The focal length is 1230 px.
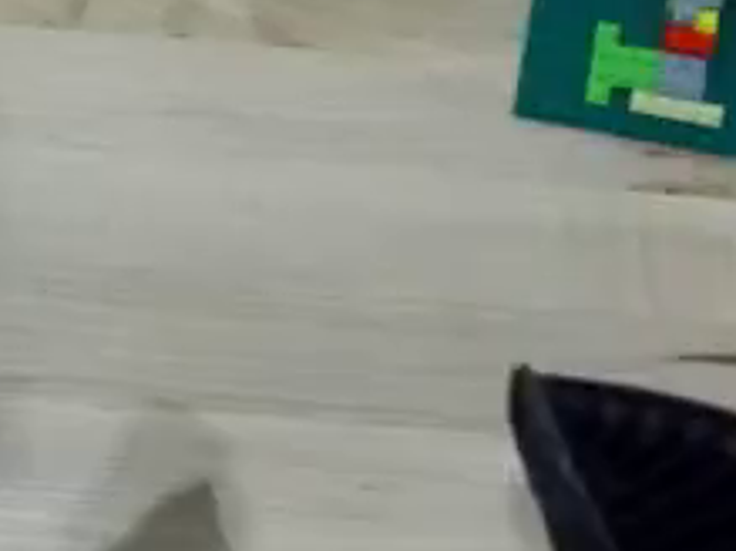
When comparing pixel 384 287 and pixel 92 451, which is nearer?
pixel 92 451

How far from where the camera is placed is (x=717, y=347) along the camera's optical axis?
1.448ft

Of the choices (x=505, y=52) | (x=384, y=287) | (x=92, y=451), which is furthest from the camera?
(x=505, y=52)

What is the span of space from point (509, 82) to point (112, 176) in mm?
149

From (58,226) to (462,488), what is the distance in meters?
0.167

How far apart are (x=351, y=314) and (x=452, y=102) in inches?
3.48

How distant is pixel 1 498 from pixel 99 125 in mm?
138

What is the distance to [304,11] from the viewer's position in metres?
0.460

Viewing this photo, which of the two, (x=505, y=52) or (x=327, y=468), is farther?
(x=505, y=52)

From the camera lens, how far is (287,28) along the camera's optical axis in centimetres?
45.7

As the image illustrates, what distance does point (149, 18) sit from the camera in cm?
45.3

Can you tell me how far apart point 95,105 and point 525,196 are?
159mm

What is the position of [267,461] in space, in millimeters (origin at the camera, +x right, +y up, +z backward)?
(-35, -63, -414)

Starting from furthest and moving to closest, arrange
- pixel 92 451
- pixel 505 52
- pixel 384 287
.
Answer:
pixel 505 52
pixel 384 287
pixel 92 451

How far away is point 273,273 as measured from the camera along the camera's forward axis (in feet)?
1.416

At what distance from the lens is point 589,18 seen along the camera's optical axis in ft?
1.531

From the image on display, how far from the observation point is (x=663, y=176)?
0.457m

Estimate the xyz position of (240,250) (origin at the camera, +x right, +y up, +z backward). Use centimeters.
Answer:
(-4.6, 0.9, -43.3)

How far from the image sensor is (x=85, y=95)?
44.2cm

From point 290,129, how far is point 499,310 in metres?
0.099

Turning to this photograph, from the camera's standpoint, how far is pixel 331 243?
43.7 centimetres

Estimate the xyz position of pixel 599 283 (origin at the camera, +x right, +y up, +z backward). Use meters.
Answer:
(0.080, -0.003, -0.443)

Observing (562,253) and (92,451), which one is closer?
(92,451)
